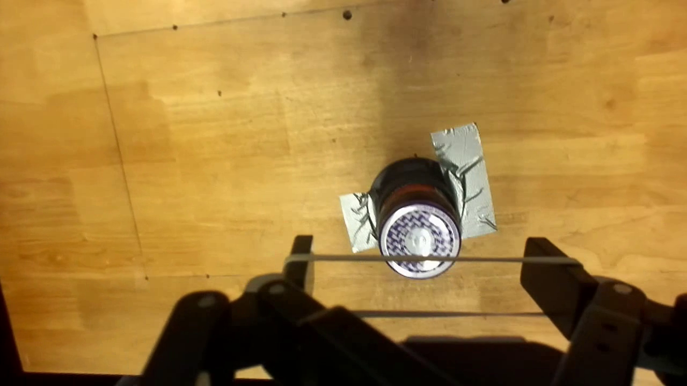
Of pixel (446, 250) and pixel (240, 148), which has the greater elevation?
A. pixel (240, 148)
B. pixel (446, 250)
B
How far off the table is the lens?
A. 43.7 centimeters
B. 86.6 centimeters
A
